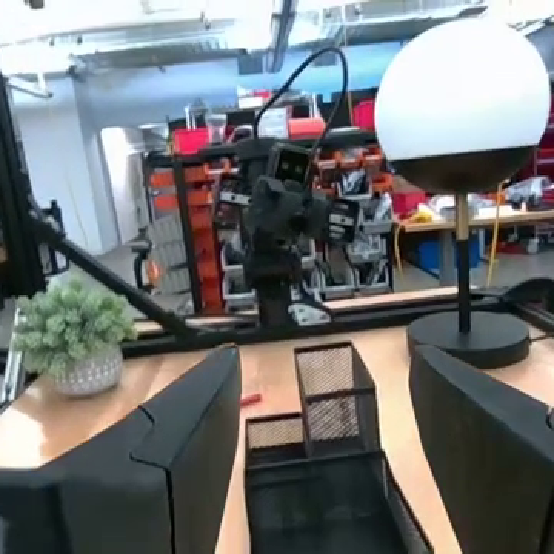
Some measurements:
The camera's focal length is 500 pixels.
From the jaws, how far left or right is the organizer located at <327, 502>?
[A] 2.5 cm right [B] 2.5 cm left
[A] 2.5 cm right
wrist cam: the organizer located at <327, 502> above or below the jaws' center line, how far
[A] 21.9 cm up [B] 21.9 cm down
[B] 21.9 cm down
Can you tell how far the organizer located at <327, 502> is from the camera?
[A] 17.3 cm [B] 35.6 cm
[B] 35.6 cm
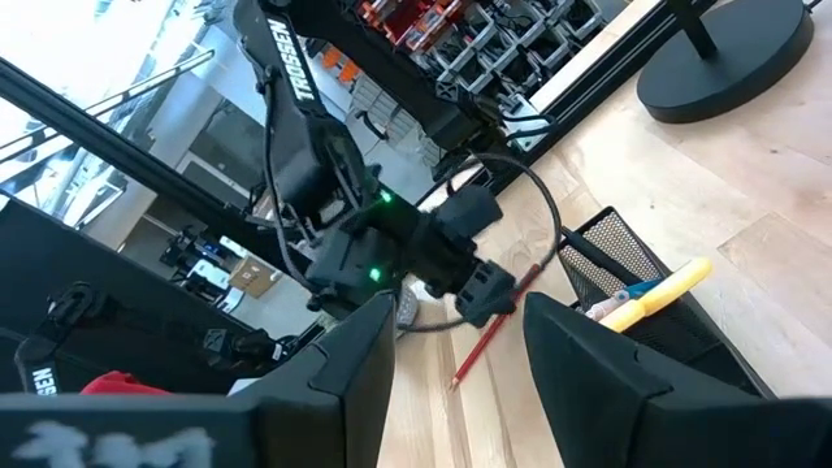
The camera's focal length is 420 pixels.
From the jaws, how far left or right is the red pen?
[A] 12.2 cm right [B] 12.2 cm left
[A] 12.2 cm right
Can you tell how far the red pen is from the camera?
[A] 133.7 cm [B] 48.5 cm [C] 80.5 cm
[B] 48.5 cm
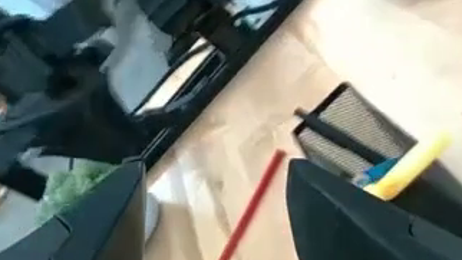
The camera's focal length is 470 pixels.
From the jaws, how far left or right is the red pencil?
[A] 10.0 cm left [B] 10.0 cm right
[B] 10.0 cm right
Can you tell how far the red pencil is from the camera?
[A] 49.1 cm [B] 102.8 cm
[A] 49.1 cm
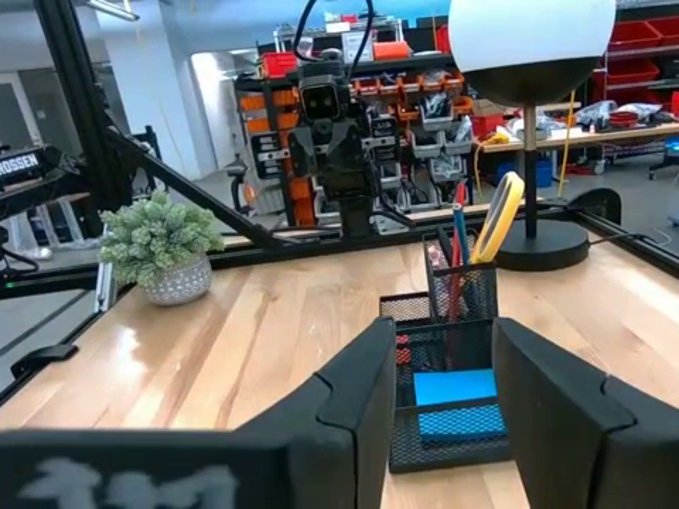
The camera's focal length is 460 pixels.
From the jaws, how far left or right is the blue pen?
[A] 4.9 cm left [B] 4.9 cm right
[B] 4.9 cm right
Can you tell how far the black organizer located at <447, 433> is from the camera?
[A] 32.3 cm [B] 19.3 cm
[A] 32.3 cm
